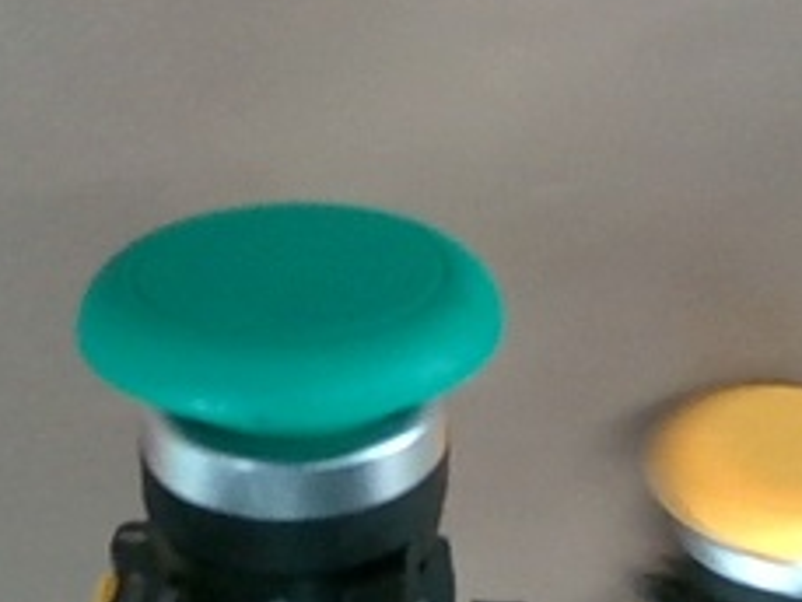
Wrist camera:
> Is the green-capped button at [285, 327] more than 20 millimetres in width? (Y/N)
Y
